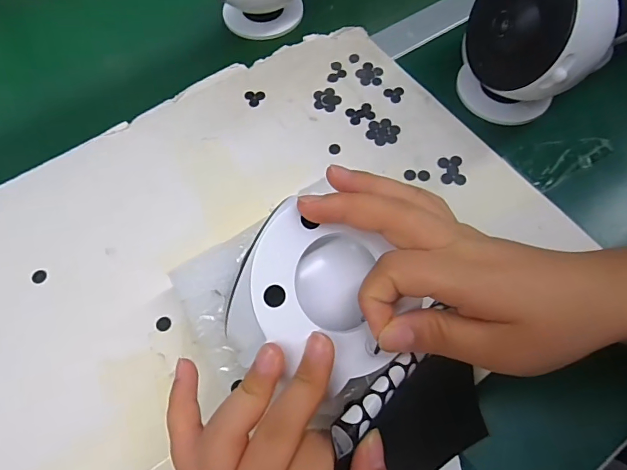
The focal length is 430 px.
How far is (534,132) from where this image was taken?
15.05 inches

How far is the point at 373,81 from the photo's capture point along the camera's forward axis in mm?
411

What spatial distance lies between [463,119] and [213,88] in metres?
0.238

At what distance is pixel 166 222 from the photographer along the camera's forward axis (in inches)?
14.18

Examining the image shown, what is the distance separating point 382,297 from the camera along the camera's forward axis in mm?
193

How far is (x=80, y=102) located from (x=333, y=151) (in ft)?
3.163

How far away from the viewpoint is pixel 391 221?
194 mm

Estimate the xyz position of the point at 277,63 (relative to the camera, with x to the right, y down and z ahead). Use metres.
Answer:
(-0.034, -0.170, 0.417)

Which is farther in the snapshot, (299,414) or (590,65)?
(590,65)

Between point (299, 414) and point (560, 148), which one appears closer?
point (299, 414)

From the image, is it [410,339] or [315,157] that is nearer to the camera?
[410,339]

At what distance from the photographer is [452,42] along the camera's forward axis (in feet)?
1.362

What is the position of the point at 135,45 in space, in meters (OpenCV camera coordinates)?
(-0.453, -0.488, 1.084)

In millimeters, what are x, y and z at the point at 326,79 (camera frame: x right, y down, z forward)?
(14, -152, 412)

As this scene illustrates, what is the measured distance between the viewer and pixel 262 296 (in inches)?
7.62

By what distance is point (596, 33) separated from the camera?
11.80 inches

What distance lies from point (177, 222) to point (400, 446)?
23.5 centimetres

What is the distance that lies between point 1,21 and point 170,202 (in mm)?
893

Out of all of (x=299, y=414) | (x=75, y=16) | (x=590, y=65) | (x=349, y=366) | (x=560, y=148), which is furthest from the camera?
(x=75, y=16)

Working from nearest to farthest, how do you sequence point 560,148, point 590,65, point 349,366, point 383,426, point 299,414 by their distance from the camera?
1. point 299,414
2. point 349,366
3. point 383,426
4. point 590,65
5. point 560,148

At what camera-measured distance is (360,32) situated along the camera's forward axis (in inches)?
16.92

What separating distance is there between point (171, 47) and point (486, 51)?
3.249 feet

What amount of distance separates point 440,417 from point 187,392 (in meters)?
0.162
